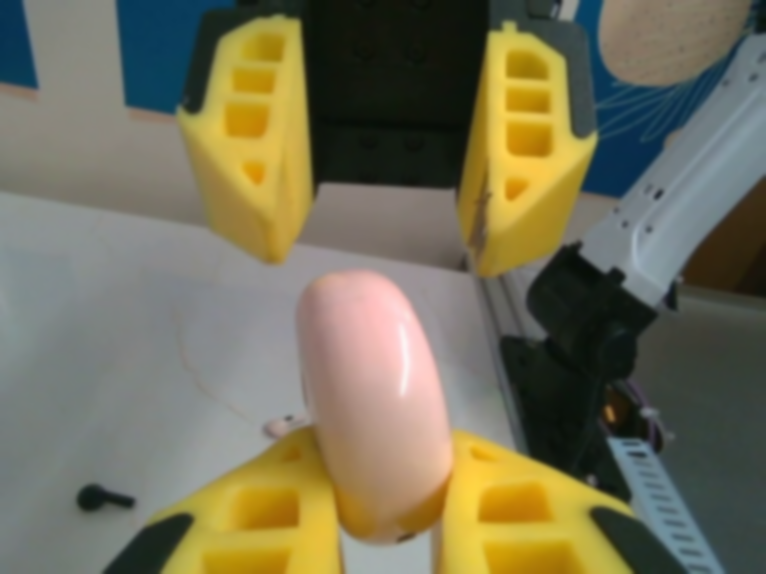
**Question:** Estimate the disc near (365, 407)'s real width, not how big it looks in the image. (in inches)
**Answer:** 0.8in

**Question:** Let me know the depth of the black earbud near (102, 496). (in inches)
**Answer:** 11.2in

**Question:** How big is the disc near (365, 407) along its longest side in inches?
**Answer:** 1.6in

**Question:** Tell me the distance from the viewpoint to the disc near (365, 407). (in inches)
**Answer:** 2.6in

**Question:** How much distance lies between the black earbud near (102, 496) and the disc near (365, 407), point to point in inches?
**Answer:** 11.8in

